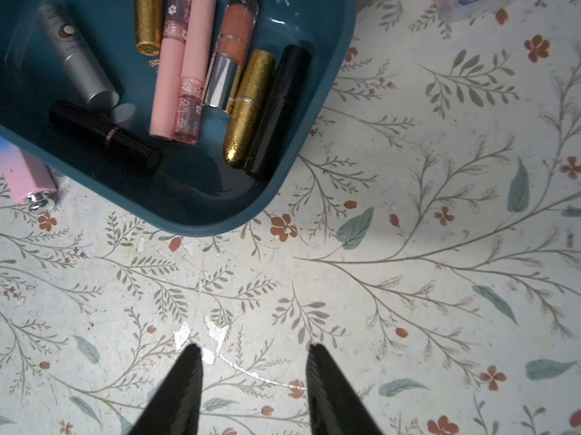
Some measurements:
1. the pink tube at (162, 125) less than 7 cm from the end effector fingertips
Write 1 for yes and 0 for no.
0
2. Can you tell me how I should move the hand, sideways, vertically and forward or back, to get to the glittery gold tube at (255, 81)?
0.5 cm to the left, 6.8 cm up and 14.4 cm forward
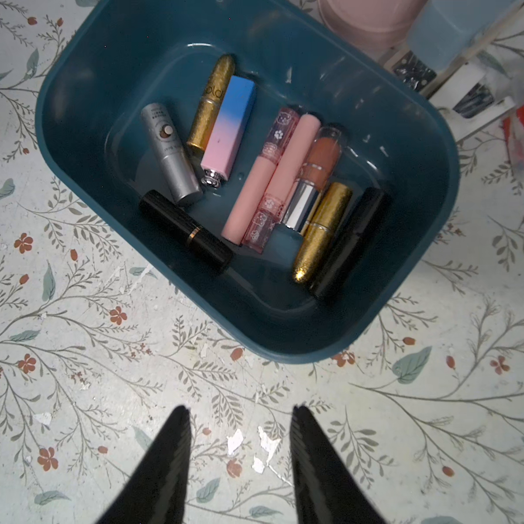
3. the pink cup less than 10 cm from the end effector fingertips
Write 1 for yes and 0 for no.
0
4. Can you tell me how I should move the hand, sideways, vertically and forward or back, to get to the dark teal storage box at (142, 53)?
8.2 cm to the left, 11.8 cm up and 20.6 cm forward
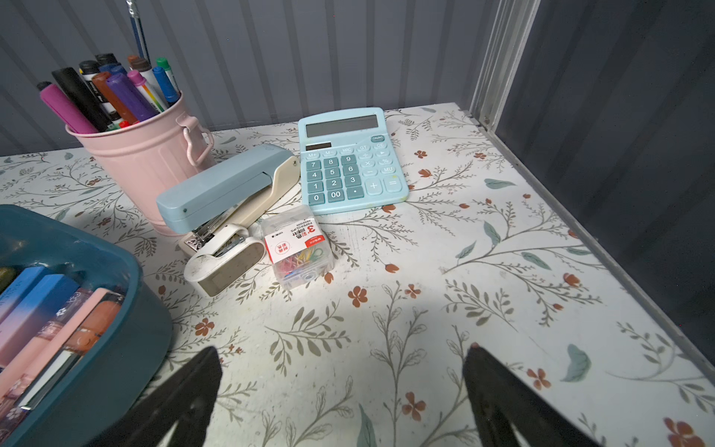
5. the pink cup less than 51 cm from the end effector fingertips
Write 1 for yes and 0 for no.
1
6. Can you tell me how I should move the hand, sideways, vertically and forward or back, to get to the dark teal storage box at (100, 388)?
14.1 cm to the left, 5.6 cm down and 2.3 cm forward
